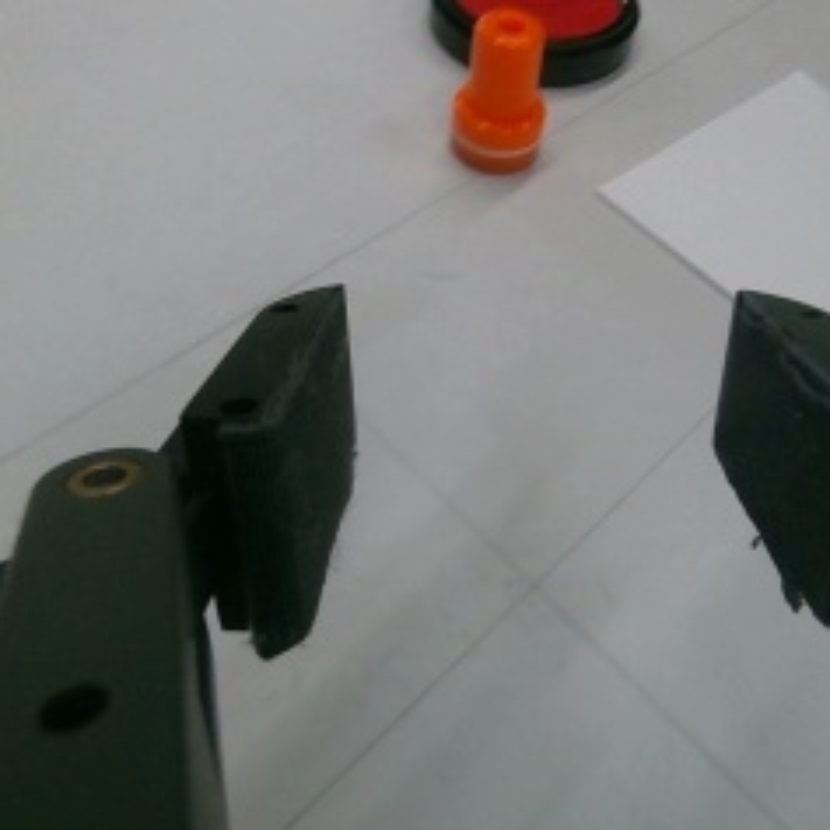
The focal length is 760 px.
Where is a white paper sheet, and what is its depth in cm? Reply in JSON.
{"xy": [814, 208], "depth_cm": 21.9}
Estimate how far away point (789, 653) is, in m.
0.15
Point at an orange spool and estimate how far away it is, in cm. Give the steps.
Position in the image: (499, 99)
Opposite edges: (460, 91), (537, 91)
Apparent span = 537 - 460 = 77 px
Physical span: about 2.1 cm
Depth = focal length * physical span / apparent span = 760 * 2.1 / 77 = 20.7 cm
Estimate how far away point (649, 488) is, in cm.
16.3
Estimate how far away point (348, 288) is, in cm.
18.4
